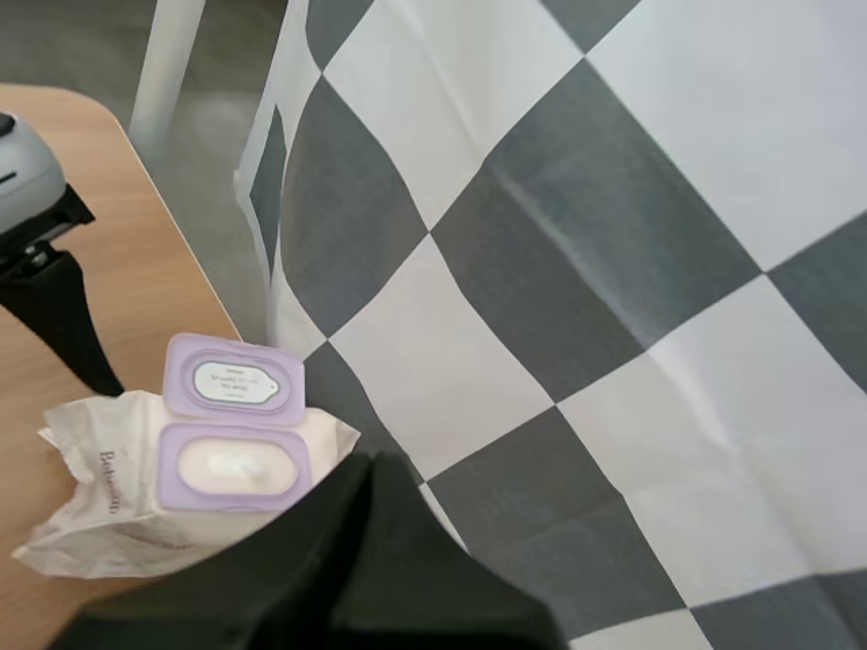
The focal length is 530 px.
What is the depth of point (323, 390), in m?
0.480
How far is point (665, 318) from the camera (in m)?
0.298
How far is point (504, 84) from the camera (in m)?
0.313
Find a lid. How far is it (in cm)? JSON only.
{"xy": [218, 378], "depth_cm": 42.3}
